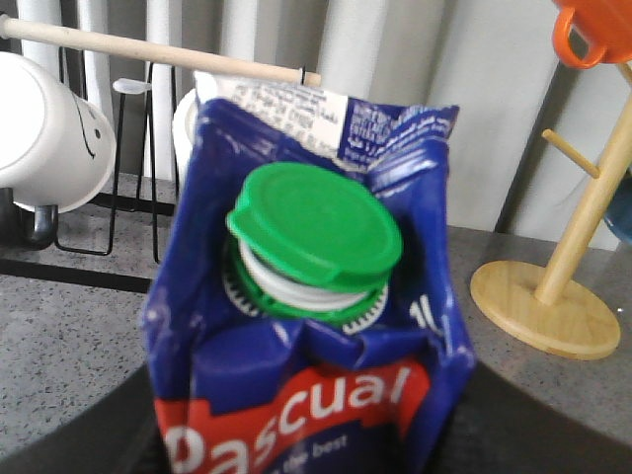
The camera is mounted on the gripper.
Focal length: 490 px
Which is nearer to the camera, would you say: point 367,88 or point 52,100?
point 52,100
Point 333,169 vs point 8,101: is the first one farther from the camera? Answer yes or no.
no
Point 380,239 is how far from the camera?
3.1in
